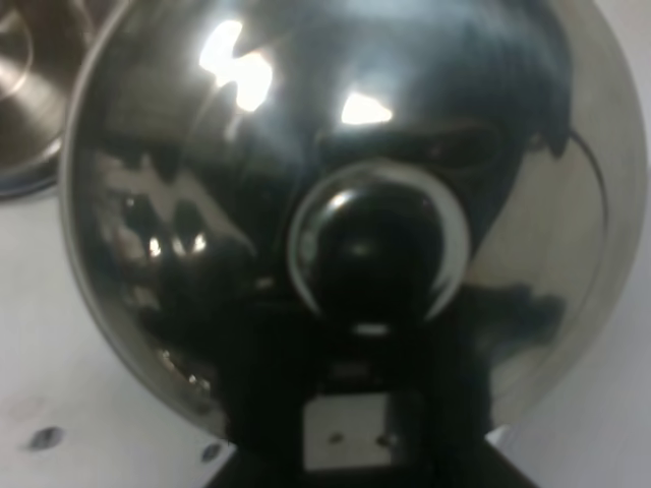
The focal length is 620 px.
the surface at [100, 428] camera range:
0.244 m
depth to the surface at [577, 466]:
0.404 m
estimated depth of the surface at [21, 324]:
0.214 m
the surface at [21, 108] z-depth:
0.185 m
depth at the surface at [615, 410]:
0.395 m
the surface at [33, 44] depth value:
0.180 m
point-to-point distance the surface at [21, 108]–the surface at [77, 401]:
0.111 m
